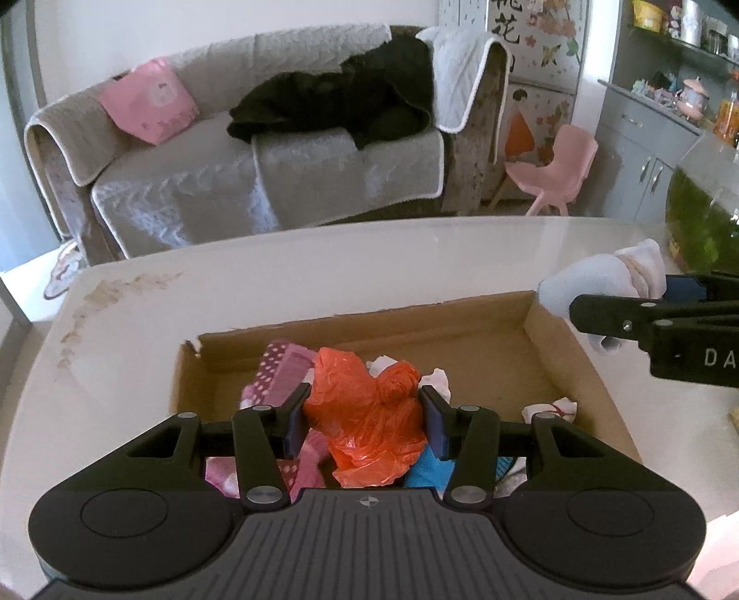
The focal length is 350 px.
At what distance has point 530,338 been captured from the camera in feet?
1.042

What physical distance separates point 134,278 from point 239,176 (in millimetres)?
649

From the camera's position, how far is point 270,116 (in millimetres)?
878

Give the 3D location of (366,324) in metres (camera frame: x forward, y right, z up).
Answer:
(0.293, -0.002, -0.008)

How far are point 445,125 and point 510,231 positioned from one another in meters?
0.657

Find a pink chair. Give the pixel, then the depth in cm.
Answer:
(554,171), 117.1 cm

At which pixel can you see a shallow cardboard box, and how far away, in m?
(545,337), 0.297 m

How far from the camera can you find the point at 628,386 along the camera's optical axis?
0.923 feet

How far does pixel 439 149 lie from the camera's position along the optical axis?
0.986 m

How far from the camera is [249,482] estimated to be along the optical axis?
0.214 feet

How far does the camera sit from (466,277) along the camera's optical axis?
390 mm

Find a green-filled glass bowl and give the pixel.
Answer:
[702, 217]

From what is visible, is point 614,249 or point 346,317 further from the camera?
point 614,249

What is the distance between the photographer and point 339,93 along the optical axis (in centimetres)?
89.4

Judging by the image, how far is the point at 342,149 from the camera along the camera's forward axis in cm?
94.1

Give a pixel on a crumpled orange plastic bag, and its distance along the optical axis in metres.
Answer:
(370, 416), 0.125 metres

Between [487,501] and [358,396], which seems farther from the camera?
[358,396]

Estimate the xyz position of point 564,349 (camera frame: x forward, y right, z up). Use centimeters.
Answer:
(27.3, 17.3, -3.1)

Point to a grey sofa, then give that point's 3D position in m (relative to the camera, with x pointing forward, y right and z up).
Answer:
(231,176), at (0.917, -0.412, 0.416)

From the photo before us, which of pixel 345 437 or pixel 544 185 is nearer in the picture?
pixel 345 437

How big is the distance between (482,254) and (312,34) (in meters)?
1.329

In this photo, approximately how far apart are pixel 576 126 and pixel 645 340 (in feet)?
4.562
